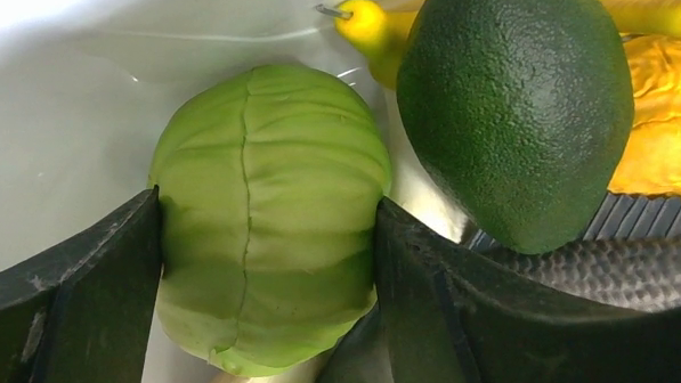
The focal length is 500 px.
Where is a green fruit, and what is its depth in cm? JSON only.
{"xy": [516, 81], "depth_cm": 11.8}
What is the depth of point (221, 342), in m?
0.126
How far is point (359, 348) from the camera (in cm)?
18.8
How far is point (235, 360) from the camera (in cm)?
12.9
